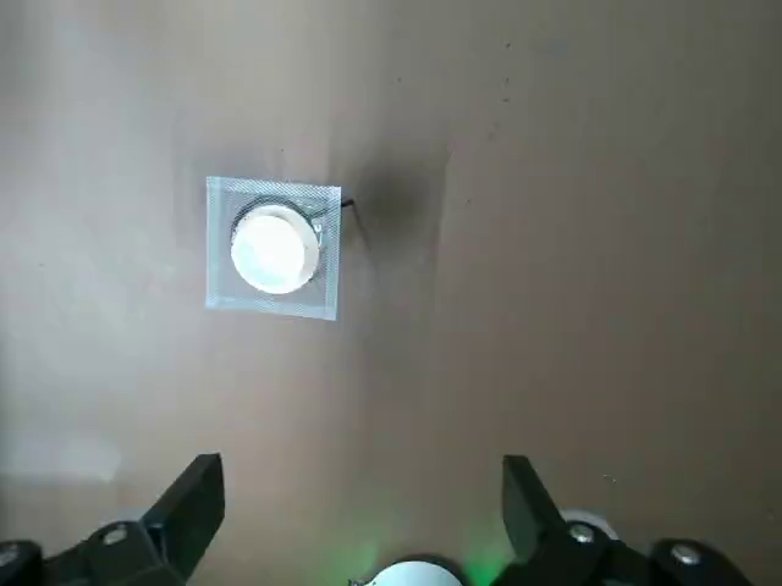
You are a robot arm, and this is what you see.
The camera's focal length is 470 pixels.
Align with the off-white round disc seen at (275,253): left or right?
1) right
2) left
2) left
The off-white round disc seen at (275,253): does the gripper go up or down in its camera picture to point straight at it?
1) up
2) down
1) up
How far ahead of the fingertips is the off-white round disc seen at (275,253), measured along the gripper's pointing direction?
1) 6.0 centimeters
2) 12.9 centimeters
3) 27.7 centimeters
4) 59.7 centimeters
3) 27.7 centimeters
